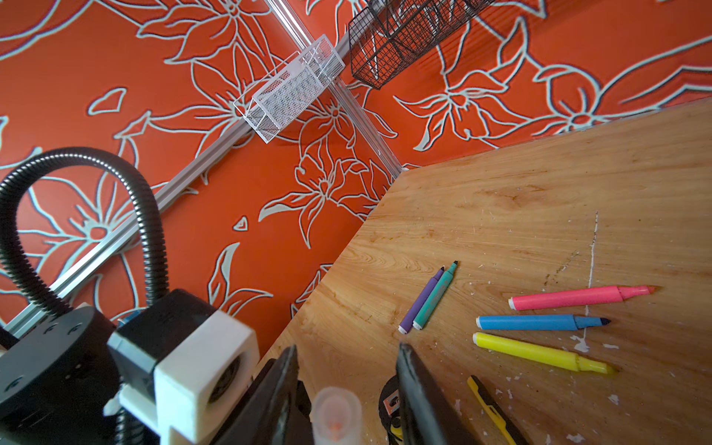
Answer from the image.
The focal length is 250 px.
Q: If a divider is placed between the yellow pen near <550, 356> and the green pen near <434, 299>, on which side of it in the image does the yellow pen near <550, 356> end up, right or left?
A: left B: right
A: B
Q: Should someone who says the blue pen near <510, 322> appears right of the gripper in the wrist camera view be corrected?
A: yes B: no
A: B
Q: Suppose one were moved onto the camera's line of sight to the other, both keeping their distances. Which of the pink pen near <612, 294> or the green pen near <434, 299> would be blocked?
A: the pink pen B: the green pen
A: B
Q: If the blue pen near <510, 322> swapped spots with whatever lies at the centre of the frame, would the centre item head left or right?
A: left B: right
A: B
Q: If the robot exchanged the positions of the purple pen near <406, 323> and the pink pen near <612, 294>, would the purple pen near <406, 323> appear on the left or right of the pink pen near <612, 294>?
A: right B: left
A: A
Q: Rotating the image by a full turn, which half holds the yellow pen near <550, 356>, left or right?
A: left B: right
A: B
